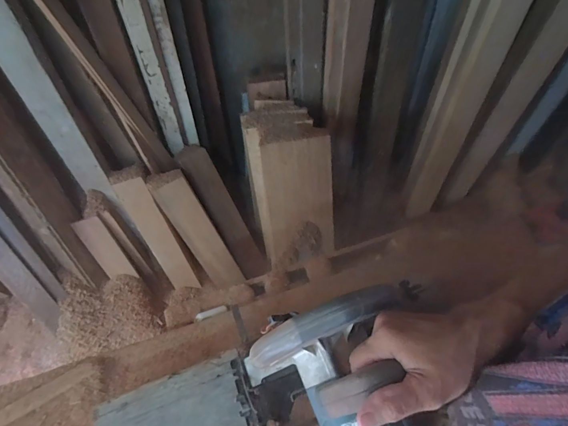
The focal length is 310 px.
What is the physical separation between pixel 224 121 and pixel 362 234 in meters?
0.936

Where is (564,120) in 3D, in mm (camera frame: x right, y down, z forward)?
(1365, -448, 1517)

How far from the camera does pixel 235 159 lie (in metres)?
1.178

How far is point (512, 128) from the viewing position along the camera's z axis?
143.5 cm

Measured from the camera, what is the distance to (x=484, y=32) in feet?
3.495

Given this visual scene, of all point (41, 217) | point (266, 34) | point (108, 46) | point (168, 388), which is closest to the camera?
point (168, 388)

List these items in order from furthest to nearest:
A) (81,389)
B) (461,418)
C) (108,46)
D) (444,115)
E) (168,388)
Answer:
(444,115)
(108,46)
(81,389)
(168,388)
(461,418)

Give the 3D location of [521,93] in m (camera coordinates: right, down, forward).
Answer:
(0.998, -0.502, 1.314)

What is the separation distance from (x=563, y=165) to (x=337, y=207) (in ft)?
4.087

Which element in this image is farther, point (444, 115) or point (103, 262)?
point (444, 115)

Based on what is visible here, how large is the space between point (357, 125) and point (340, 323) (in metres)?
1.124

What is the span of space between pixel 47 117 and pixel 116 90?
160 millimetres

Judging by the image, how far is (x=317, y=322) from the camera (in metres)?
0.339

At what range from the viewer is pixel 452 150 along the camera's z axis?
145.4cm

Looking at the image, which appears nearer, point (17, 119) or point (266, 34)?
point (17, 119)

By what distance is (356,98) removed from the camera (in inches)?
46.28

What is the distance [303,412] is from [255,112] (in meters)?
0.807

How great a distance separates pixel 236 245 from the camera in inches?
42.65

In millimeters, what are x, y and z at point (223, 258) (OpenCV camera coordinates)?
(-202, 153, 1045)

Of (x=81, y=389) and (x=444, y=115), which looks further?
(x=444, y=115)

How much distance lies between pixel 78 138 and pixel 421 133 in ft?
4.341

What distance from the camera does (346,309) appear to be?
34.1 centimetres

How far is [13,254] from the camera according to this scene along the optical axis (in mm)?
814
